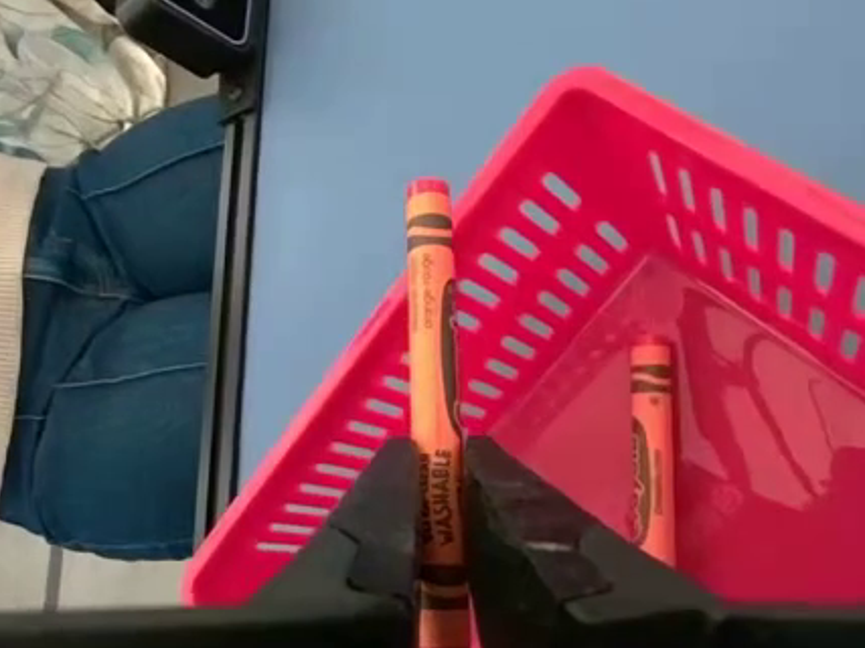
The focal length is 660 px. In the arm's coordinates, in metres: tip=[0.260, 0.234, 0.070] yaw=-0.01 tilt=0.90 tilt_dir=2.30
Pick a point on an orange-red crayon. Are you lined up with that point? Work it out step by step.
Orange-red crayon: pixel (434, 339)
Where the gripper would land, going straight down: (610, 488)
Error right in the picture: about 0.005 m, ignoring height (the point only appears left of the landing spot because of the viewpoint)
Error up in the picture: about 0.018 m
Picture right, in the arm's axes = (cos(yaw), sin(yaw)) = (cos(-0.01), sin(-0.01)) = (1.000, -0.010)
Picture up, in the arm's axes = (-sin(yaw), cos(yaw)) = (0.010, 1.000)
Move = error right * picture right + error up * picture up = 0.005 * (1.000, -0.010) + 0.018 * (0.010, 1.000) = (0.005, 0.018) m
New position = tip + move = (0.260, 0.234) + (0.005, 0.018) = (0.265, 0.252) m
Distance to move = sqrt(0.005^2 + 0.018^2) = 0.019 m
Lined up (within 0.02 m)? 0.019 < 0.02, so yes
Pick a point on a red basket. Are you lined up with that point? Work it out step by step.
Red basket: pixel (795, 258)
Where the gripper would land, going straight down: (610, 488)
Error right in the picture: about 0.050 m
Error up in the picture: about 0.034 m
Picture right, in the arm's axes = (cos(yaw), sin(yaw)) = (cos(-0.01), sin(-0.01)) = (1.000, -0.010)
Picture up, in the arm's axes = (-sin(yaw), cos(yaw)) = (0.010, 1.000)
Move = error right * picture right + error up * picture up = 0.050 * (1.000, -0.010) + 0.034 * (0.010, 1.000) = (0.050, 0.034) m
New position = tip + move = (0.260, 0.234) + (0.050, 0.034) = (0.310, 0.268) m
Distance to move = sqrt(0.050^2 + 0.034^2) = 0.060 m
Lined up (within 0.02 m)? 0.060 >= 0.02, so no
